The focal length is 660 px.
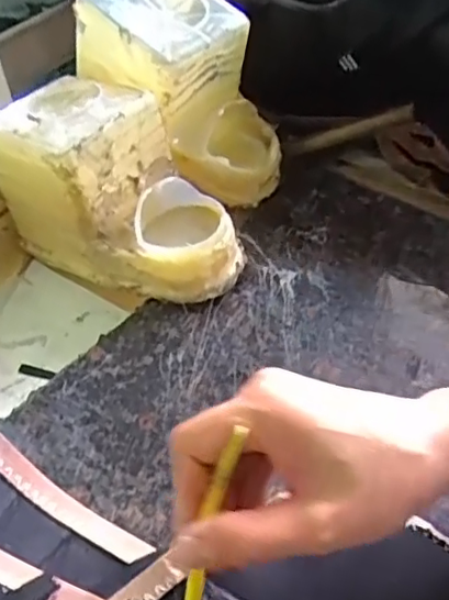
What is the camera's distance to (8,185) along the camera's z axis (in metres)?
0.52

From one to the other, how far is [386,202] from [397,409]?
0.926 feet

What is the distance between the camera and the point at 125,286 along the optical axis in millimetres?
493

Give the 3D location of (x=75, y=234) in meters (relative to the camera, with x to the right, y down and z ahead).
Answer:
(-0.112, -0.049, 0.490)

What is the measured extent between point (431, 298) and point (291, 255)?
0.11 metres

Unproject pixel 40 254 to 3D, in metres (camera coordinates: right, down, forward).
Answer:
(-0.156, -0.039, 0.549)

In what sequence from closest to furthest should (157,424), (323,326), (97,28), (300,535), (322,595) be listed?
(300,535) → (322,595) → (157,424) → (323,326) → (97,28)

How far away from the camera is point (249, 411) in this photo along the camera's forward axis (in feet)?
0.90

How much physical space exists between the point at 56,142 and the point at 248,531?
30.4 centimetres

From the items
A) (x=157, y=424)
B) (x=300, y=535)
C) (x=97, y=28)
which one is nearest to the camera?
(x=300, y=535)

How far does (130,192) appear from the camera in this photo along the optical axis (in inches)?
19.55

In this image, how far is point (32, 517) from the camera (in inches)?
14.54

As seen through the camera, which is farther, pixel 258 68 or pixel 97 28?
pixel 258 68

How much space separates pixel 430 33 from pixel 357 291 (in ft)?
0.68

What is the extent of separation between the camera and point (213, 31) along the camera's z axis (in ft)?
1.66

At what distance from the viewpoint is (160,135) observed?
0.51 m

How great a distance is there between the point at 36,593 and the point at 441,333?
0.30m

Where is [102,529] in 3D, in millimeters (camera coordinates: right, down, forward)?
(-69, 130, 369)

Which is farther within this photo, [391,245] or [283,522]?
[391,245]

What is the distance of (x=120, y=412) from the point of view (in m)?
0.42

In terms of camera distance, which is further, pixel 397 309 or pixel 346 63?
pixel 346 63

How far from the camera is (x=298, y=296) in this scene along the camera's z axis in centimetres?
48.5
